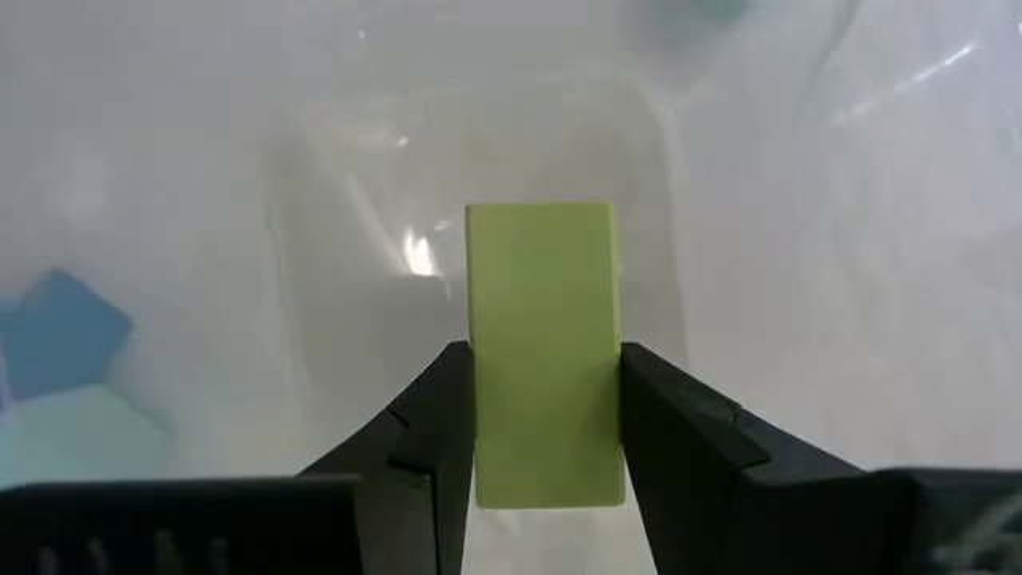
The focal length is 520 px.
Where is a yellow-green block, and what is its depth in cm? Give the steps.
Position in the image: (545, 325)
Opposite edges: (540, 203), (550, 506)
Span in the image = √((550 - 540)² + (506 - 203)²) = 303 px
Actual span ≈ 6.2 cm
Distance = focal length · actual span / span in the image = 520 · 6.2 / 303 = 10.6 cm
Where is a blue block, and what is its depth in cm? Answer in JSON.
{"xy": [66, 329], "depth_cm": 16.4}
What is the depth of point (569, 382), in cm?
10.6
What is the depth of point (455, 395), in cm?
8.1
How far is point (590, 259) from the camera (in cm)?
10.8
